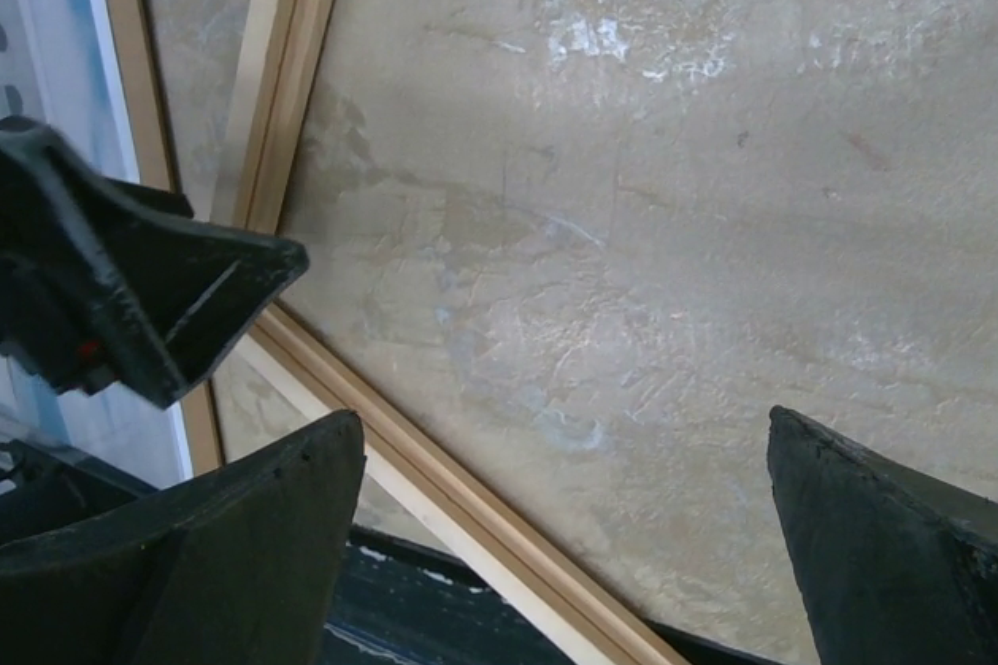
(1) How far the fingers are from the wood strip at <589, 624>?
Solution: About 180 millimetres straight-line.
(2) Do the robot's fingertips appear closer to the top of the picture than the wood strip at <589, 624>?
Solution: Yes.
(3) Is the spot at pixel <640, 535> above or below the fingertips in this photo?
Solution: In the photo, the spot at pixel <640, 535> is below the fingertips.
